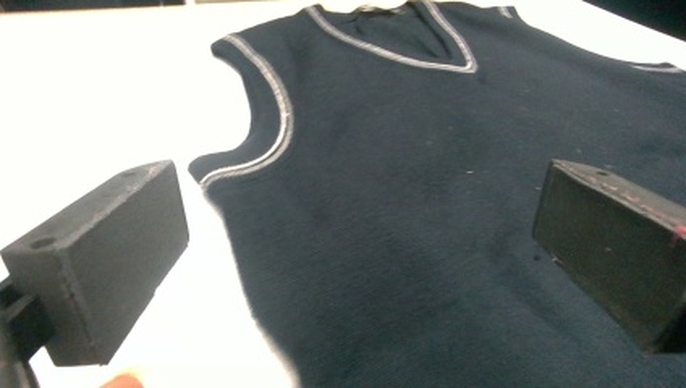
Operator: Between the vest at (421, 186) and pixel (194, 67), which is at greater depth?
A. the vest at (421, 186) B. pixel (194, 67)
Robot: B
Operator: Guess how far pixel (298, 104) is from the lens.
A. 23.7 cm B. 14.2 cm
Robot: A
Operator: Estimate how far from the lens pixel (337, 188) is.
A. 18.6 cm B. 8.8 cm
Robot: A
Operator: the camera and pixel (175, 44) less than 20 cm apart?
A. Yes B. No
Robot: B
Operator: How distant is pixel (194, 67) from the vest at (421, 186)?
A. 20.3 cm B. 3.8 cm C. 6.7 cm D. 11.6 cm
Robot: A
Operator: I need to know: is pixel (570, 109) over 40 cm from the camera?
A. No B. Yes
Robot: A
